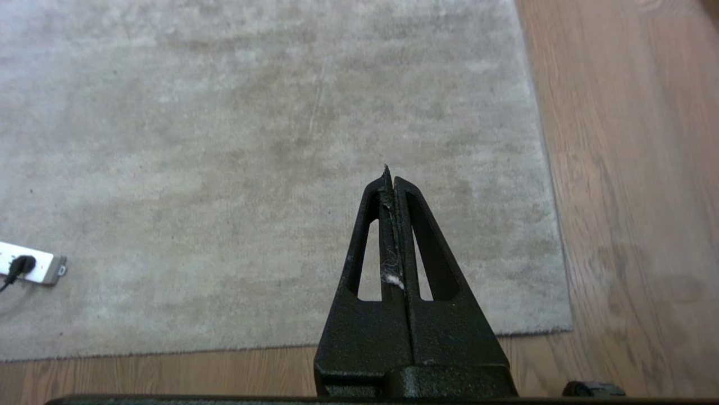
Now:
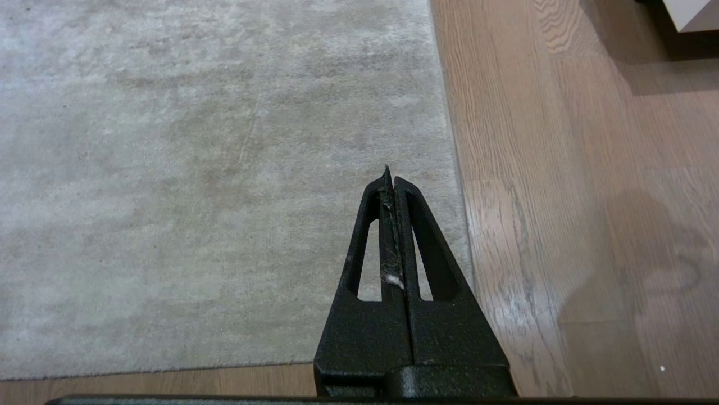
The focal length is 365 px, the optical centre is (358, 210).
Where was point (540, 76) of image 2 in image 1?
[628, 38]
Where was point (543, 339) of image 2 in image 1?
[637, 317]
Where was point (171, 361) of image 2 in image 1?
[256, 339]
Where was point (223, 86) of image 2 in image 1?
[284, 49]
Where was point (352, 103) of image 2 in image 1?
[426, 68]
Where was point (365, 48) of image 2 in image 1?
[436, 7]
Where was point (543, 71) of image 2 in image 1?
[631, 33]
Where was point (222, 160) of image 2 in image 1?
[291, 130]
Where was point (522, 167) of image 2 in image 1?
[610, 139]
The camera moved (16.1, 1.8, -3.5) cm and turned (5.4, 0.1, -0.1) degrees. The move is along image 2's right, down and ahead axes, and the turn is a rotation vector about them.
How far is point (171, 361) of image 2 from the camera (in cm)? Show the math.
In image 1: (256, 339)
Lens distortion: small
Without the rotation = (256, 339) rotated by (-5.4, -0.1, 0.1) degrees = (251, 379)
Disparity in x = 251 - 171 = 80 px
Pixels from centre = 251 - 358 = -107 px
Depth = (focal length × move right - pixels from centre × move ahead) / disparity = (365 × 16.1 - (-107) × (-3.5)) / 80 = (5876.5 - 374.5) / 80 = 5502 / 80 = 68.8 cm
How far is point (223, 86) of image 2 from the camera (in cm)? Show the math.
In image 1: (284, 49)
Lens distortion: small
Without the rotation = (284, 49) rotated by (-5.4, -0.1, 0.1) degrees = (286, 88)
Disparity in x = 286 - 223 = 63 px
Pixels from centre = 286 - 358 = -72 px
Depth = (focal length × move right - pixels from centre × move ahead) / disparity = (365 × 16.1 - (-72) × (-3.5)) / 63 = (5876.5 - 252) / 63 = 5624.5 / 63 = 89.3 cm
